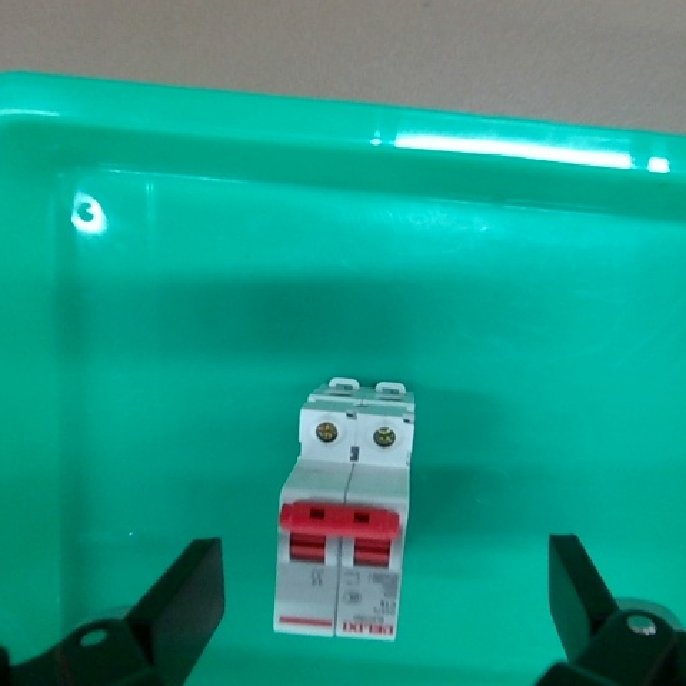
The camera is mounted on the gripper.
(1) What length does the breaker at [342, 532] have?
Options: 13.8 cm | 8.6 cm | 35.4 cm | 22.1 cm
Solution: 8.6 cm
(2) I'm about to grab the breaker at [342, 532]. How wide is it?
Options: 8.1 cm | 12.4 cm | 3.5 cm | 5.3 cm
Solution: 3.5 cm
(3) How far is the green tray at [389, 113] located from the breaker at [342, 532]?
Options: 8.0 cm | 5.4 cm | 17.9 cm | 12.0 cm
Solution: 12.0 cm
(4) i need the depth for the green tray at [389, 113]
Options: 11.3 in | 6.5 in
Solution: 6.5 in
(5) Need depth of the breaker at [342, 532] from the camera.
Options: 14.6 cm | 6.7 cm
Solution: 14.6 cm
